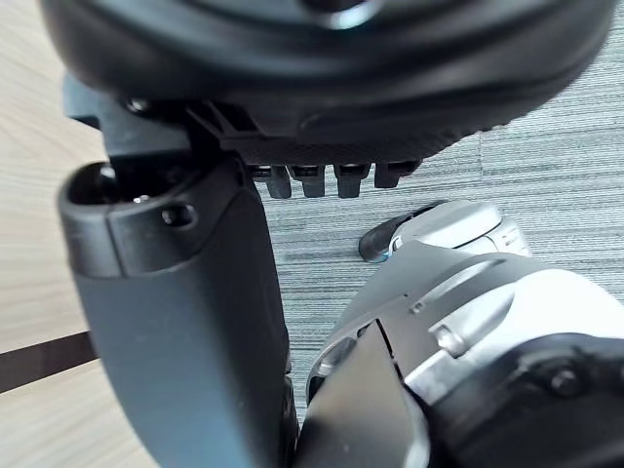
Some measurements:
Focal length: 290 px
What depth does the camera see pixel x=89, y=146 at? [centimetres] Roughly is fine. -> 40 cm
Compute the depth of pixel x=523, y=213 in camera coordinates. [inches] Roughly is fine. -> 20 in
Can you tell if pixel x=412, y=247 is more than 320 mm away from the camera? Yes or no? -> No
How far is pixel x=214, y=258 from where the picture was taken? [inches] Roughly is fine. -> 2 in
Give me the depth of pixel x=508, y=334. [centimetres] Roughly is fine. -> 7 cm
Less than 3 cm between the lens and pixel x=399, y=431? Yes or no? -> No
